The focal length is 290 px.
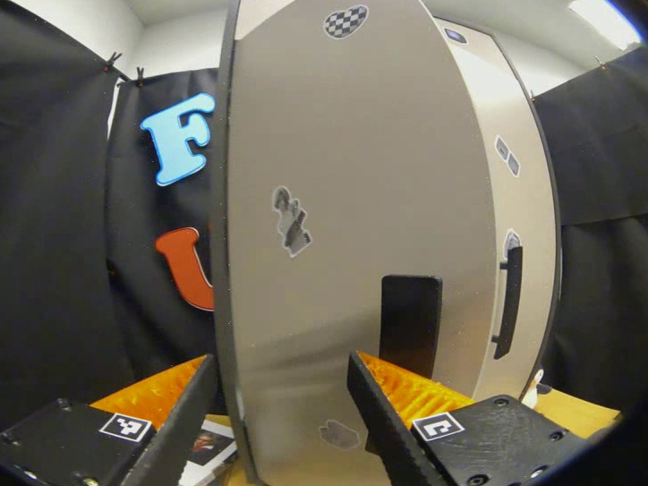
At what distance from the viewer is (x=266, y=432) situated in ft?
0.93

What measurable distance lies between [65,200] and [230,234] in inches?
25.06

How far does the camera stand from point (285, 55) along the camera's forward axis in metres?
0.24

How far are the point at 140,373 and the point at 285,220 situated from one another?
39.76 inches

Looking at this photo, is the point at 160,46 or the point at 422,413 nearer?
the point at 422,413

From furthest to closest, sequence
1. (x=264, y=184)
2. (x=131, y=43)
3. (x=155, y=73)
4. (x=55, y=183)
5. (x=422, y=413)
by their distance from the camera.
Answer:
(x=131, y=43), (x=155, y=73), (x=55, y=183), (x=264, y=184), (x=422, y=413)

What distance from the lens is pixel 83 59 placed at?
0.45 meters

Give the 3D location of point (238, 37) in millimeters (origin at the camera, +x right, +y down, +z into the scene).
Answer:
(-108, -325, 291)

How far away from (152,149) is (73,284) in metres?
0.55

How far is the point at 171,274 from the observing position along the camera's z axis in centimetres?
84.9

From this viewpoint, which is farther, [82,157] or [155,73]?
[155,73]

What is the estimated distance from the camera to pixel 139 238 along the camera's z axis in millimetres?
791

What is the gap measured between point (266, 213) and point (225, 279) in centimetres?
10.1

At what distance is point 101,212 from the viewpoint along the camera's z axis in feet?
2.25

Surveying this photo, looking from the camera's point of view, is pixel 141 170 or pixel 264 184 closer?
pixel 264 184

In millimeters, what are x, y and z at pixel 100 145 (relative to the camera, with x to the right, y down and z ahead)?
(-689, -345, 655)

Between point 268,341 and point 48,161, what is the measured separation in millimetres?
745

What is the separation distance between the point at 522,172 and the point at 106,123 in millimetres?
1077

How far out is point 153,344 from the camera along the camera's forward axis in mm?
836

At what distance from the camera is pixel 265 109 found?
25.9 cm

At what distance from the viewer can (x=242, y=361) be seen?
295 mm

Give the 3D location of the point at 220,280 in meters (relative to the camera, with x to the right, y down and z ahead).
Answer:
(-0.111, 0.047, 0.298)

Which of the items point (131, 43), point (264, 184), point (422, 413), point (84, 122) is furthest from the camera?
point (131, 43)
